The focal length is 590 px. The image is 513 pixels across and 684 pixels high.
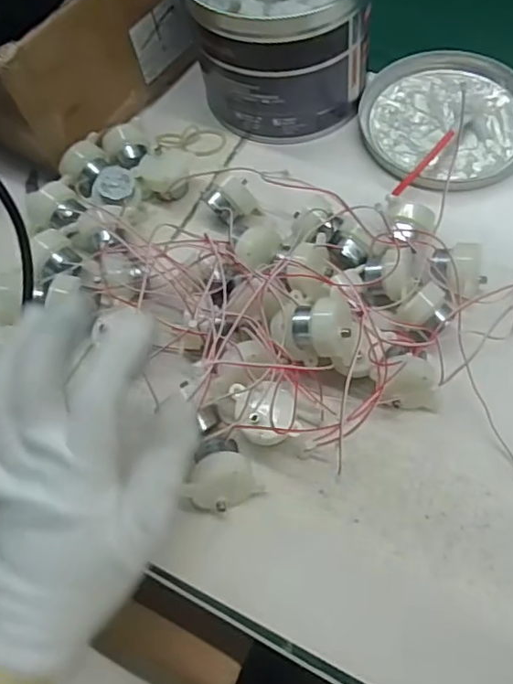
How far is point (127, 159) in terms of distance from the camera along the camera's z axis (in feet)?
1.379

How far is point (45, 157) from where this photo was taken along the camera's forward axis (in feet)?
1.369

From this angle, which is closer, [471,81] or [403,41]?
[471,81]

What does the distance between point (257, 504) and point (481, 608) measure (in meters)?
0.121

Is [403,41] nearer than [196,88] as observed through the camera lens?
No

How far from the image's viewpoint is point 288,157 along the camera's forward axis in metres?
0.429

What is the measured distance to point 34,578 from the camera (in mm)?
280

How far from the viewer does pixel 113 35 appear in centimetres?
40.4

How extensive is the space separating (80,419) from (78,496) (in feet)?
0.110

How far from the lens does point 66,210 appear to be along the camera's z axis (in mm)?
398

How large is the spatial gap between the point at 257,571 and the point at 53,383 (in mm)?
137

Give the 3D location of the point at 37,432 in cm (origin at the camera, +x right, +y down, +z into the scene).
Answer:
(-9.8, 4.0, 27.9)

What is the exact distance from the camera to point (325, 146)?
42.9 cm

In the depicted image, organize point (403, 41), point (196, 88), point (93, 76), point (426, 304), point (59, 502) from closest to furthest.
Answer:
point (59, 502), point (426, 304), point (93, 76), point (196, 88), point (403, 41)

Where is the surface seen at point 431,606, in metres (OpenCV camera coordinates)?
(0.084, 0.127, 0.286)

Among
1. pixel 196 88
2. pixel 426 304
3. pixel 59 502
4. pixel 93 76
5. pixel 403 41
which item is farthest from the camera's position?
pixel 403 41

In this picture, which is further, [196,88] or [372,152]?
[196,88]

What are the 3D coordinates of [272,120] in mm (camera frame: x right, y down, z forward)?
(12, -160, 416)

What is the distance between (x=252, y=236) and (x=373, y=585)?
0.206 metres

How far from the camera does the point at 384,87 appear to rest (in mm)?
442

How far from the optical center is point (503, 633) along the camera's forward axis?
279 mm

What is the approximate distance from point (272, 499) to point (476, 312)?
16.6 cm

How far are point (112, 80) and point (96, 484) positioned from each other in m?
0.291
